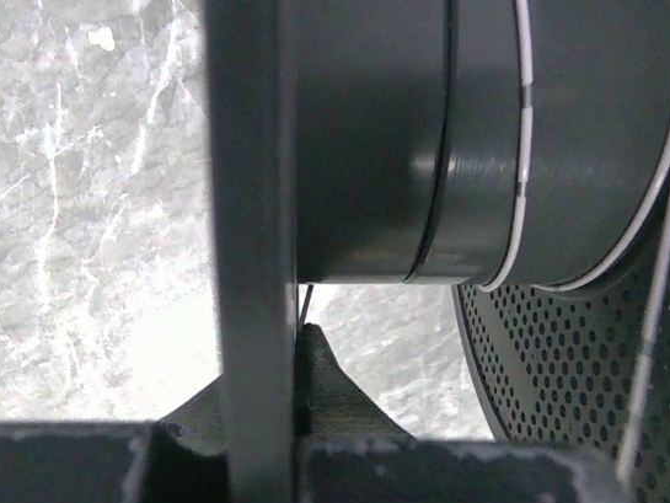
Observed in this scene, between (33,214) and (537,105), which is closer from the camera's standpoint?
(537,105)

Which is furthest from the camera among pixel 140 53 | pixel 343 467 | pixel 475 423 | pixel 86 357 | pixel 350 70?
pixel 475 423

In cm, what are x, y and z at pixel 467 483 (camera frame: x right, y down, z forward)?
(0.8, 1.4, 3.2)

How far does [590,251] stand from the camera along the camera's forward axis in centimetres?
10.3

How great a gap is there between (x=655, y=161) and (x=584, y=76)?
0.063 ft

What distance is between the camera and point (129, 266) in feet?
1.033

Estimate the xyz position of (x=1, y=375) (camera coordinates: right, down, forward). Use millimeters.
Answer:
(-213, 79, 327)

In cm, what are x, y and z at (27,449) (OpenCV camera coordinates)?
(-1.9, 1.2, 3.2)

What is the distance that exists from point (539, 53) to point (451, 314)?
281 mm

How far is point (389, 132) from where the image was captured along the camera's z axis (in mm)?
89

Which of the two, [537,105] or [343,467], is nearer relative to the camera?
[343,467]

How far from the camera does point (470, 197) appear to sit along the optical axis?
9.6 cm

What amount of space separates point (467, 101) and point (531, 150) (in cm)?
1.5

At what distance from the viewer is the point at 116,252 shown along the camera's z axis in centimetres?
31.1

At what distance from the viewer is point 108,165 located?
294 millimetres

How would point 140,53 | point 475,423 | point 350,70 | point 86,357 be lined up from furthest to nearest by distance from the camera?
1. point 475,423
2. point 86,357
3. point 140,53
4. point 350,70

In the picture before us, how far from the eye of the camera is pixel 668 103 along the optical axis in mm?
89

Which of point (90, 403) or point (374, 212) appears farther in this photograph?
point (90, 403)

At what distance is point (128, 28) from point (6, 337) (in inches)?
7.85

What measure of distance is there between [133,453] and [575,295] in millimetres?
103

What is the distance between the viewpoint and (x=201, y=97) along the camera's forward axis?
0.950 ft

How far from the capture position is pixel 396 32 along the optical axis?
8.5 cm

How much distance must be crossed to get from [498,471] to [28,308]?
0.344 metres
